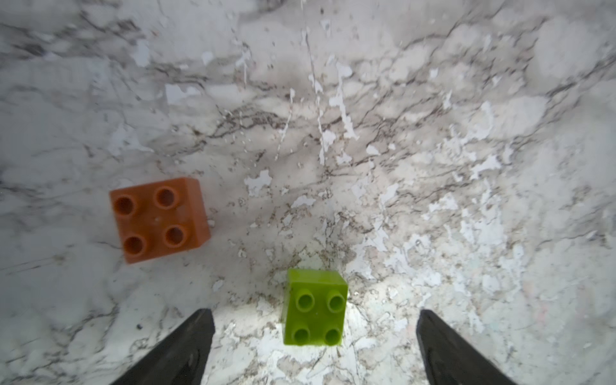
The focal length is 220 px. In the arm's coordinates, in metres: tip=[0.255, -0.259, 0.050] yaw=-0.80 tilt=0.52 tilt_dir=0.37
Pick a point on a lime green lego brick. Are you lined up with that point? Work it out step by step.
Lime green lego brick: pixel (315, 313)
Going straight down, the gripper lands at: (306, 305)
Error right in the picture ≈ 0.005 m
Error up in the picture ≈ -0.005 m
Picture right, in the arm's axes = (cos(yaw), sin(yaw)) = (cos(-0.80), sin(-0.80)) = (0.697, -0.717)
Picture up, in the arm's axes = (-sin(yaw), cos(yaw)) = (0.717, 0.697)
Move = error right * picture right + error up * picture up = 0.005 * (0.697, -0.717) + (-0.005) * (0.717, 0.697) = (0.000, -0.007) m
Goal = tip + move = (0.255, -0.259) + (0.000, -0.007) = (0.255, -0.266) m
Length of the move = sqrt(0.000^2 + (-0.007)^2) = 0.007 m
Lined up (within 0.02 m)? 0.007 < 0.02, so yes
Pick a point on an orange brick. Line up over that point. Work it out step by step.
Orange brick: pixel (158, 220)
Going straight down, the gripper lands at: (306, 305)
Error right in the picture ≈ -0.066 m
Error up in the picture ≈ 0.041 m
Picture right, in the arm's axes = (cos(yaw), sin(yaw)) = (cos(-0.80), sin(-0.80)) = (0.697, -0.717)
Picture up, in the arm's axes = (-sin(yaw), cos(yaw)) = (0.717, 0.697)
Move = error right * picture right + error up * picture up = -0.066 * (0.697, -0.717) + 0.041 * (0.717, 0.697) = (-0.017, 0.076) m
Goal = tip + move = (0.255, -0.259) + (-0.017, 0.076) = (0.238, -0.183) m
Length of the move = sqrt((-0.017)^2 + 0.076^2) = 0.078 m
Lined up before the move (within 0.02 m)? 0.078 >= 0.02, so no
